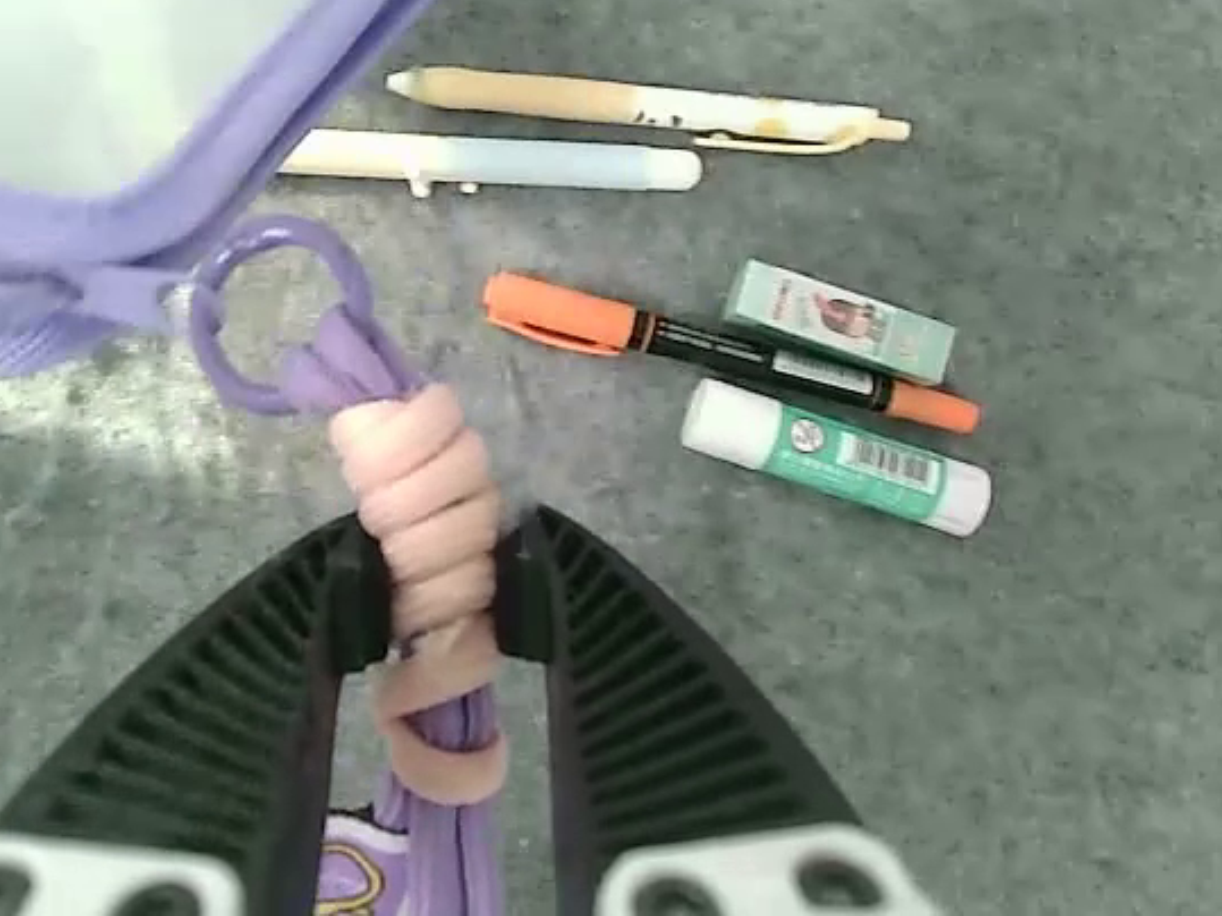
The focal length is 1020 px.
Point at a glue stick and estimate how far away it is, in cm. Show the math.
Position in the image: (835, 456)
Endpoints: (688, 410), (987, 509)
Size in pixels = sqrt((987 - 688)^2 + (509 - 410)^2) = 315 px
Actual size ≈ 8.2 cm
Depth = focal length * actual size / size in pixels = 1020 * 8.2 / 315 = 26.6 cm
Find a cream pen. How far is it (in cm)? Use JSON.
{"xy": [649, 105], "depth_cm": 28.1}
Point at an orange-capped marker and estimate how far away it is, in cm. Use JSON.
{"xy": [728, 350], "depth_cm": 27.6}
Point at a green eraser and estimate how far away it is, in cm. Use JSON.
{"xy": [839, 318], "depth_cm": 27.0}
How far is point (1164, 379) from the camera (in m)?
0.293
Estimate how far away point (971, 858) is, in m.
0.286
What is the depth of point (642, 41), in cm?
28.8
